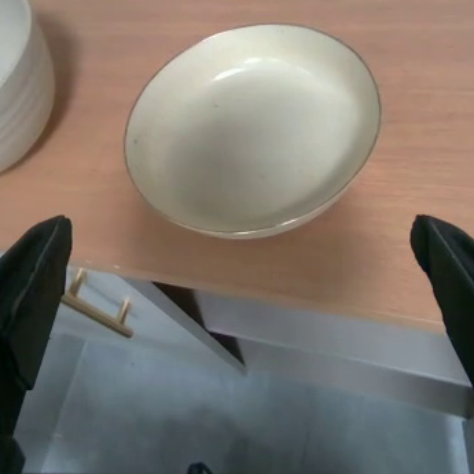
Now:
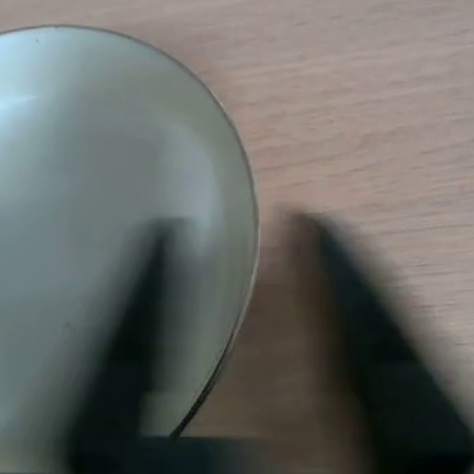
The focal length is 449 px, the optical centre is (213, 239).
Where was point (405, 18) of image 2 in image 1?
out of view
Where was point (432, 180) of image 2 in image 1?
out of view
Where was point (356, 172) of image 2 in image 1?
[438, 131]
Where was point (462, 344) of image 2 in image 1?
[473, 218]
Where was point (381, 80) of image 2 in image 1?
[468, 85]
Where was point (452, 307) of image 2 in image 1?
out of view
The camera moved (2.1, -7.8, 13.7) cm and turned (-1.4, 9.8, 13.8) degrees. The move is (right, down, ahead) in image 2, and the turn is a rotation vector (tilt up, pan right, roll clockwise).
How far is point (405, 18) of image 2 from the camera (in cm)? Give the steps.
In image 1: out of view, so can't triangulate
Depth ≈ 18.7 cm
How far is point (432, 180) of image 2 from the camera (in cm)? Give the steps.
In image 1: out of view, so can't triangulate
Depth ≈ 15.4 cm
